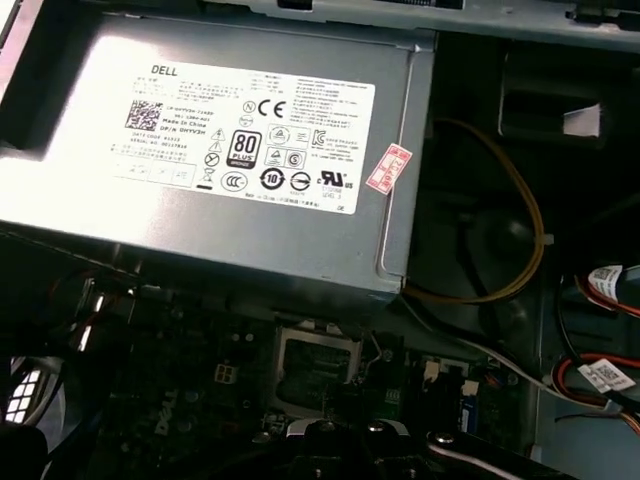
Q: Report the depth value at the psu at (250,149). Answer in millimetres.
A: Roughly 118 millimetres from the viewpoint.
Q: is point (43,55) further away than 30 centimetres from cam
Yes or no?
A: No.
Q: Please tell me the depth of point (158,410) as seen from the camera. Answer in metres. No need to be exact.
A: It's about 0.23 metres away.
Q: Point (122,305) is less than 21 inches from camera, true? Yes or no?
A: Yes.
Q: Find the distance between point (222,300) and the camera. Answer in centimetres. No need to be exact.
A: Point (222,300) sits about 26 centimetres away.
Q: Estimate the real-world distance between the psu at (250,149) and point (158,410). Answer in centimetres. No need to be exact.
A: roughly 19 centimetres
